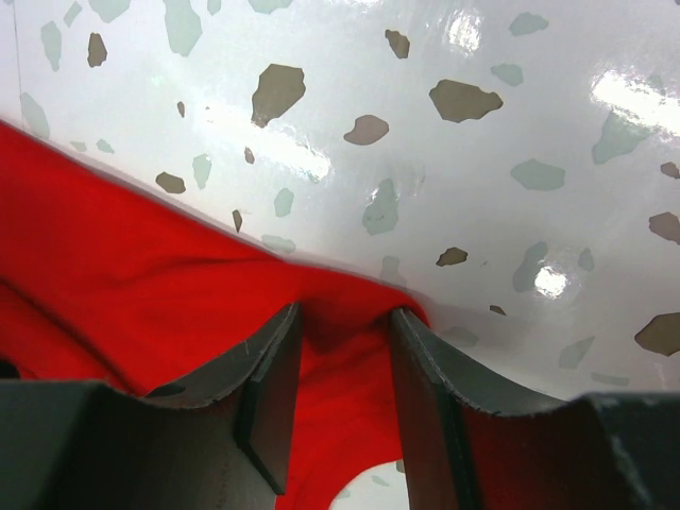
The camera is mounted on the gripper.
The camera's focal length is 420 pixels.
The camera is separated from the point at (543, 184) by 11.7 cm.
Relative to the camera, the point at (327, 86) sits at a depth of 12.7 cm.
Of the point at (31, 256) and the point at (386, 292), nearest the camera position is the point at (386, 292).
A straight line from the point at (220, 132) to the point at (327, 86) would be 4.4 cm long.
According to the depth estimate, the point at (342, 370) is 16.7 cm from the camera.
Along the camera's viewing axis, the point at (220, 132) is 14.6 cm out.
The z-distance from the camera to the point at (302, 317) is 14.9 cm.
